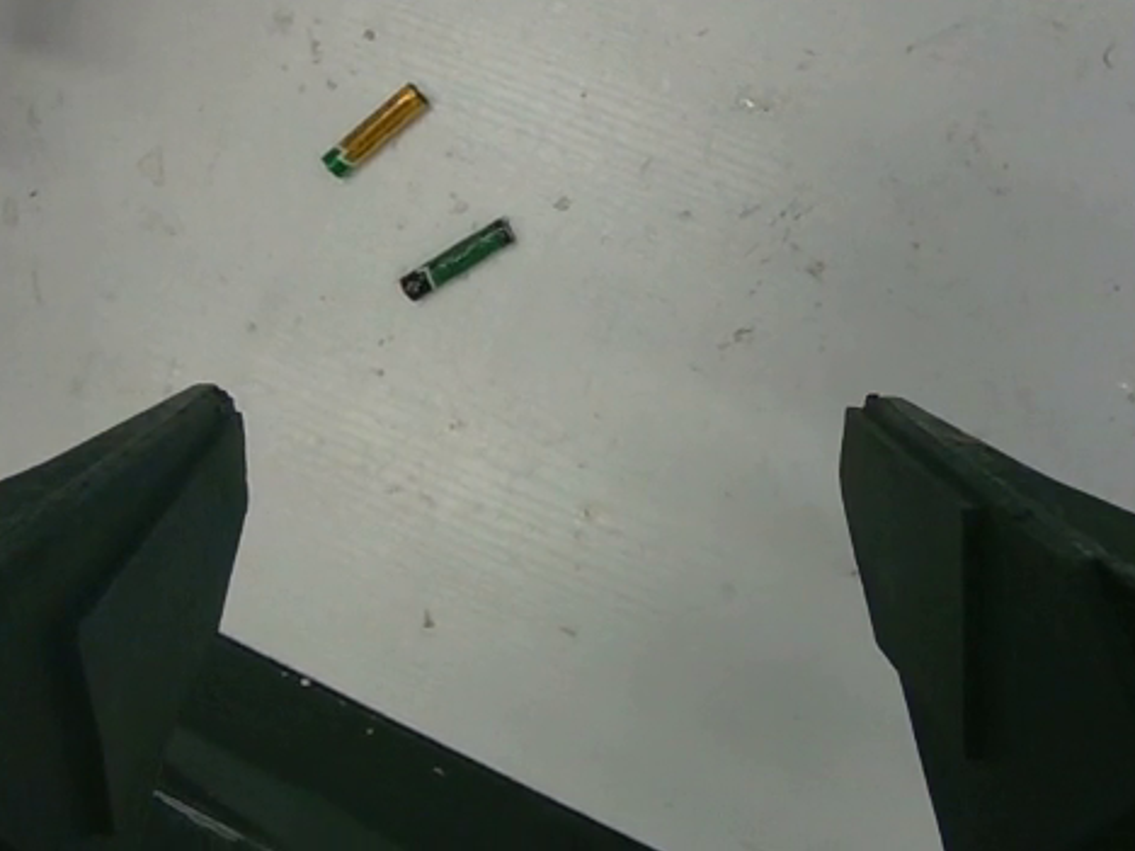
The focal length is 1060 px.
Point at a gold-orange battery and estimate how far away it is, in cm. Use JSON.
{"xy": [401, 110], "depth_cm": 37.5}
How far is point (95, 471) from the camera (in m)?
0.105
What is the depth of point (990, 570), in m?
0.099
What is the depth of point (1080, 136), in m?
0.355
